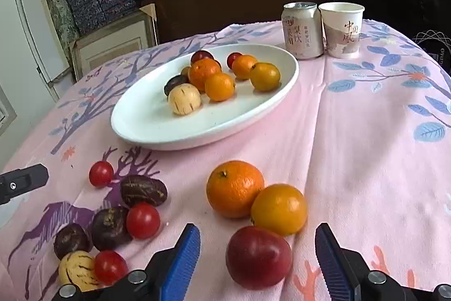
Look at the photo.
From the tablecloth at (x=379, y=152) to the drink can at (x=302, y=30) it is 9.5 inches.
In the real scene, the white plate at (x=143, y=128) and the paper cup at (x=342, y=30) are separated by 12.5 inches, point to point.
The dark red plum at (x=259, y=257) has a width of 1.5 inches.
